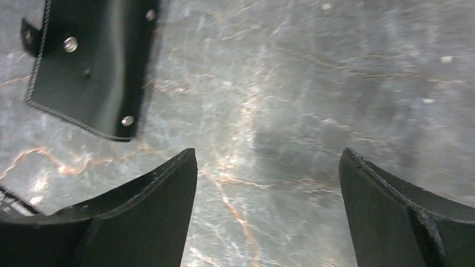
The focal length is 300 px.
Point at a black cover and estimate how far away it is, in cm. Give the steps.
Location: (86, 83)
Edges: (21, 28), (146, 67)
Apparent size = √((146 - 21)² + (67 - 28)²) = 131 px
Actual size ≈ 8.7 cm
Distance from the camera = focal length × actual size / apparent size = 300 × 8.7 / 131 = 19.9 cm
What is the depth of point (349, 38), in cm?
17.3
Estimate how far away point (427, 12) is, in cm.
16.1
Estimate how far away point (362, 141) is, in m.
0.173
